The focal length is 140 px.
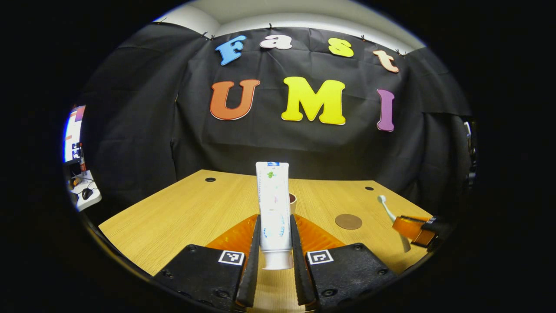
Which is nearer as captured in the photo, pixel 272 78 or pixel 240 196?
pixel 240 196

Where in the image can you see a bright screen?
(71, 134)

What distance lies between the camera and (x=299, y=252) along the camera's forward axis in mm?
69

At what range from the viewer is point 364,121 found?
625 millimetres

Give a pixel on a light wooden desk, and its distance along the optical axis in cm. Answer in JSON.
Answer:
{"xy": [182, 213], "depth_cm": 30.5}

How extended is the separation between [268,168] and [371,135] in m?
0.756

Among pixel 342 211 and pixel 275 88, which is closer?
pixel 342 211

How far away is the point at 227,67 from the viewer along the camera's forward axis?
65.2cm

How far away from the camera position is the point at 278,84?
653 mm

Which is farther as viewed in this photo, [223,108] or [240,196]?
[223,108]

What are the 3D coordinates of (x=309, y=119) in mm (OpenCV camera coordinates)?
(165, -233, 665)

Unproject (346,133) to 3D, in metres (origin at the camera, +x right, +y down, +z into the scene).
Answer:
(0.370, -0.162, 0.653)

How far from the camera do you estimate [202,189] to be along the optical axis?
482 mm

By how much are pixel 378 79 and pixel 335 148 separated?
644 millimetres

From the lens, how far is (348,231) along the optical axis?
0.289 meters

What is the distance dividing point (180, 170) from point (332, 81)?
3.628 ft

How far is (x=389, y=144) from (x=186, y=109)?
4.149ft

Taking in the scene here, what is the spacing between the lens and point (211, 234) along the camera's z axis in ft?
0.826

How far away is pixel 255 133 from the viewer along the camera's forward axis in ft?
2.268
